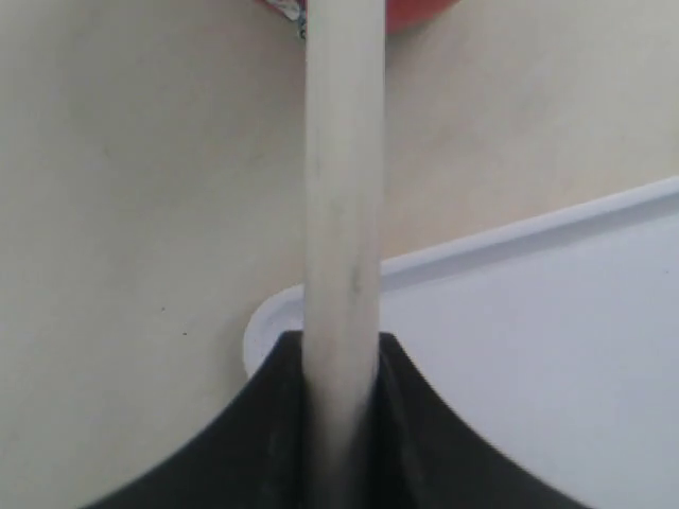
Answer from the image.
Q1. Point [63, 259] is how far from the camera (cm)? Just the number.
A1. 25.8

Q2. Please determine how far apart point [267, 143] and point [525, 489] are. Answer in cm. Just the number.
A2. 20.7

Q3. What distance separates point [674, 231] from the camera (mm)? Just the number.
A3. 235

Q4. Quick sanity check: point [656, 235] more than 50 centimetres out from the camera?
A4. No.

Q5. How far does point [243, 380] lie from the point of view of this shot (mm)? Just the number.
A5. 255

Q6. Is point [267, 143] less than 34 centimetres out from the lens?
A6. Yes.

